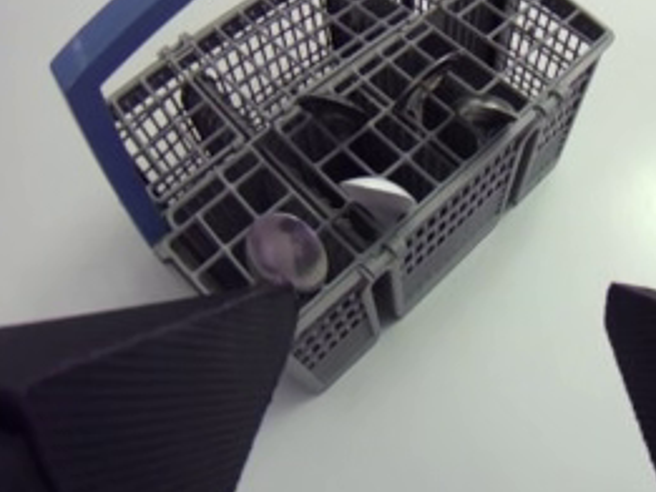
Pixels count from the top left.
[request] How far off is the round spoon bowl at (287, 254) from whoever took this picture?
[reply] It's about 195 mm away.
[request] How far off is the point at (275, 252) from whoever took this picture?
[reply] It's about 194 mm away.
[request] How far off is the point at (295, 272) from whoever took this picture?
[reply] It's about 199 mm away.
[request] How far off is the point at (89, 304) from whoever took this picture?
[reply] It's about 348 mm away.
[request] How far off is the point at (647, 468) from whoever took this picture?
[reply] It's about 262 mm away.
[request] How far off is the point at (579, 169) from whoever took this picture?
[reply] It's about 337 mm away.
